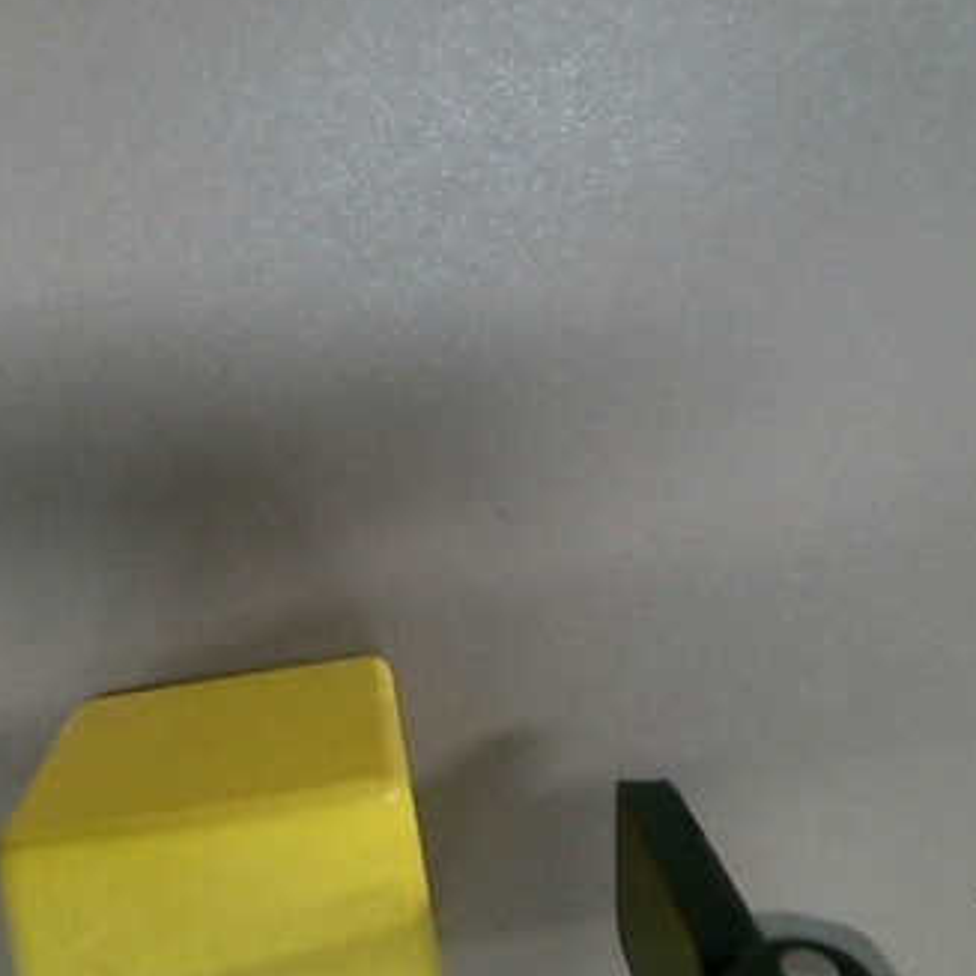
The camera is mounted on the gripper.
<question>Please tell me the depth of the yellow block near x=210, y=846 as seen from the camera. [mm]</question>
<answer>139 mm</answer>
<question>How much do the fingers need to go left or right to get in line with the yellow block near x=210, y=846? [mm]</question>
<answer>Left: 7 mm</answer>
